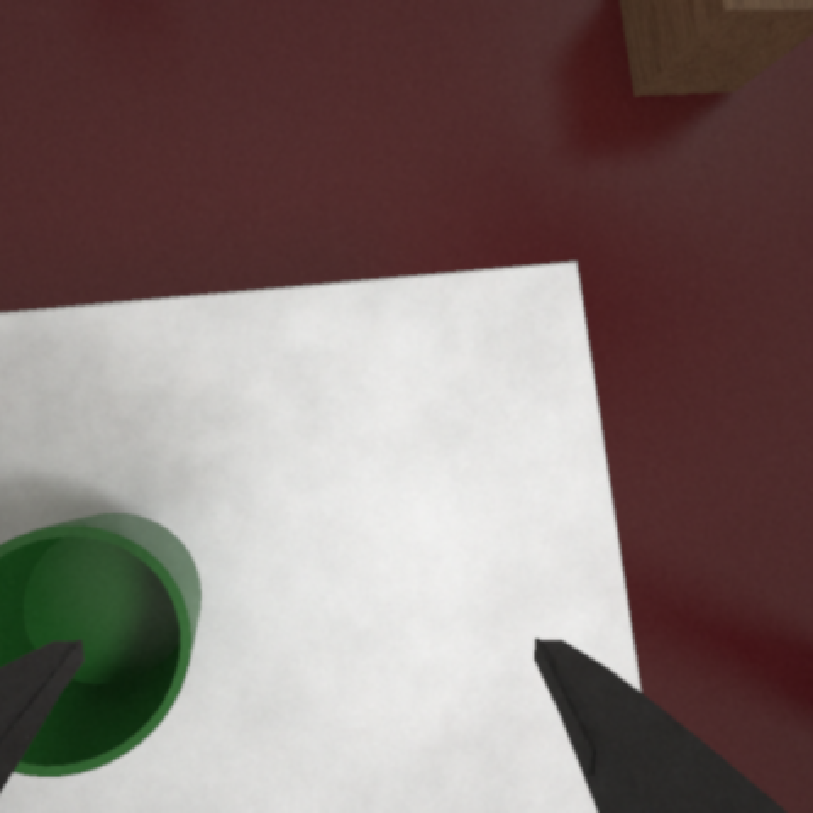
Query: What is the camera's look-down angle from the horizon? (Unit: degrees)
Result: ~76°
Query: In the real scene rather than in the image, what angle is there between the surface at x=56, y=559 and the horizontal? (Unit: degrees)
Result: ~1°
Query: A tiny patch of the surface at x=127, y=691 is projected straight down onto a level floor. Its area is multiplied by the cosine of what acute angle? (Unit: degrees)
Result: ~87°
